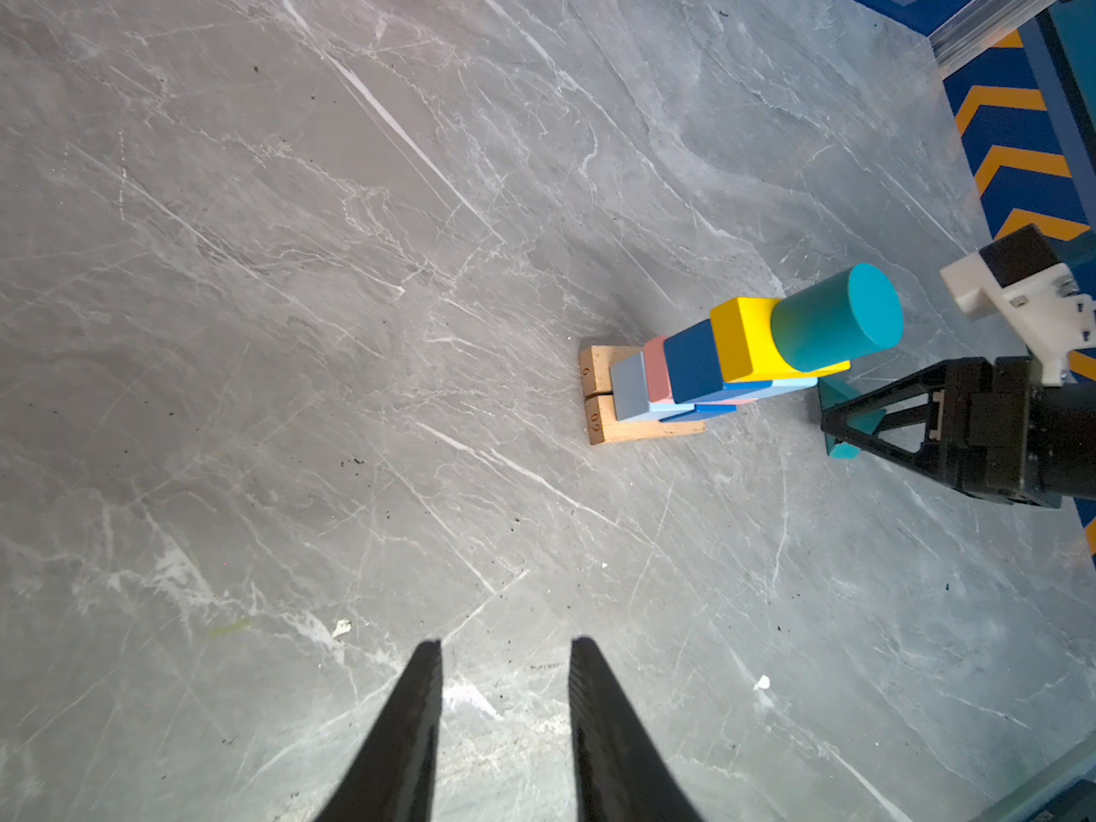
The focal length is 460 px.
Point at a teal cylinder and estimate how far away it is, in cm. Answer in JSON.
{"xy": [841, 320], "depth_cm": 16.3}
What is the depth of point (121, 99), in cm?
20.9
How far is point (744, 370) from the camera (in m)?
0.182
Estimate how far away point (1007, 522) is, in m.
0.413
